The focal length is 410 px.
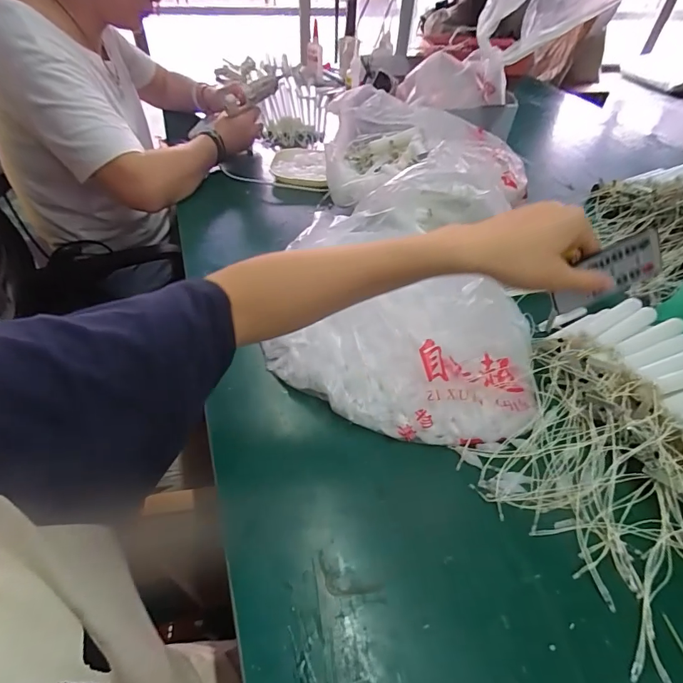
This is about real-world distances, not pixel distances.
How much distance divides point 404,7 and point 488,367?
1.472m

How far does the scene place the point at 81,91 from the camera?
2.255 ft

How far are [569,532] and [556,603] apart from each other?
0.205ft

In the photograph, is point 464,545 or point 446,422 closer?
point 464,545

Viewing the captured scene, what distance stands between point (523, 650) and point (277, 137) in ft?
3.465

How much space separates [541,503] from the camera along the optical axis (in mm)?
360

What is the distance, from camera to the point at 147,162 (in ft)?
2.276

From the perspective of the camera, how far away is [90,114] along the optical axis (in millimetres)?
686

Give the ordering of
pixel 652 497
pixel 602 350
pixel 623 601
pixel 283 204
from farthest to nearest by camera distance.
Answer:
pixel 283 204, pixel 602 350, pixel 652 497, pixel 623 601

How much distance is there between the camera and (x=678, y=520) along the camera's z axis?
0.351m

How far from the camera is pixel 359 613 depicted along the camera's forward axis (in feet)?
0.960

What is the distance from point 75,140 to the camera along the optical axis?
26.68 inches

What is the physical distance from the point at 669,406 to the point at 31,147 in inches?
41.16

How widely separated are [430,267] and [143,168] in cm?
58.3

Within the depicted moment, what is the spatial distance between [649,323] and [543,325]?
11.3cm

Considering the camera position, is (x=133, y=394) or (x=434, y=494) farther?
(x=434, y=494)

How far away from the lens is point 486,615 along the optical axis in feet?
0.970

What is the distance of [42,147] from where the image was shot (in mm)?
782

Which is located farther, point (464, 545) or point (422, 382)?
point (422, 382)

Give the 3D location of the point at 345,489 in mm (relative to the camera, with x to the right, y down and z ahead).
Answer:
(5, 142, 371)

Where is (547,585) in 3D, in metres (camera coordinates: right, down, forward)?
(0.167, 0.199, 0.313)

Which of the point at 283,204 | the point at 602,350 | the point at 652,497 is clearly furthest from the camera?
the point at 283,204

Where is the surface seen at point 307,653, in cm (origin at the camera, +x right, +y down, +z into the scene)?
(-2.4, 22.6, 27.2)
